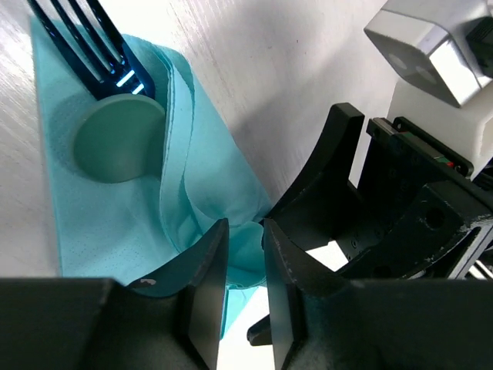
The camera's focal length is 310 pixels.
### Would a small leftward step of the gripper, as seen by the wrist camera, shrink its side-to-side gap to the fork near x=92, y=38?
Yes

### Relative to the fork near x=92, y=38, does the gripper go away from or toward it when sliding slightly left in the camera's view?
Toward

